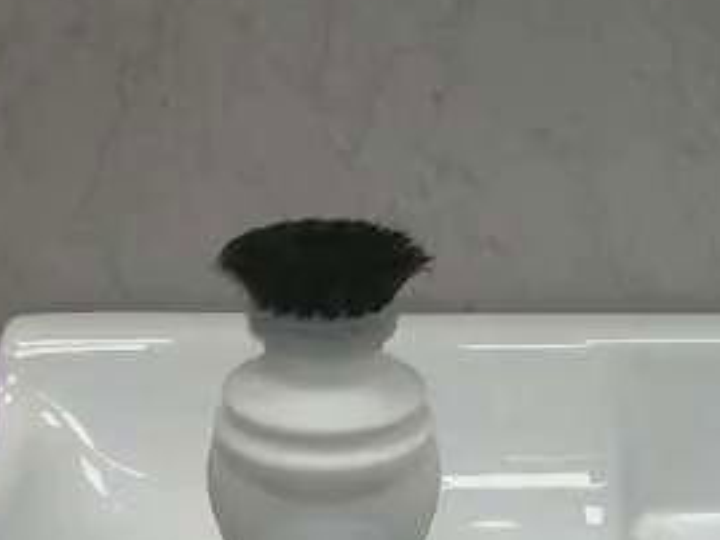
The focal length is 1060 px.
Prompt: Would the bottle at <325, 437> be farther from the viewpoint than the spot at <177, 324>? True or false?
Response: false

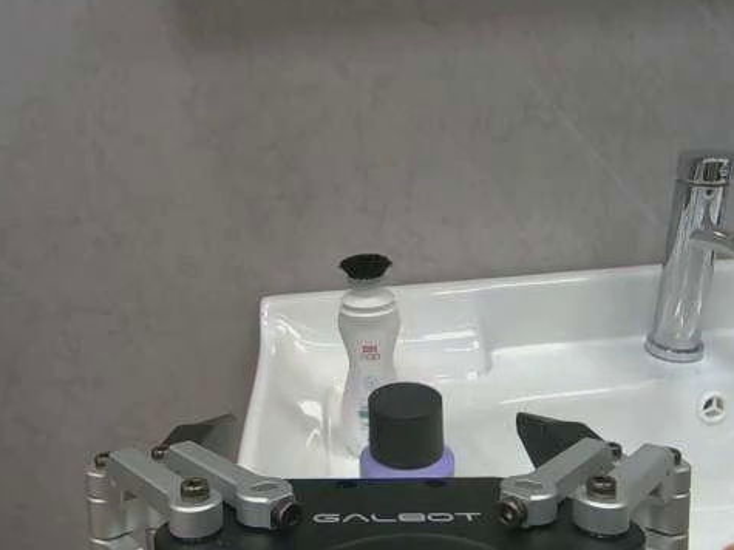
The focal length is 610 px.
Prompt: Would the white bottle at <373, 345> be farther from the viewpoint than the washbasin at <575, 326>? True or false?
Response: false

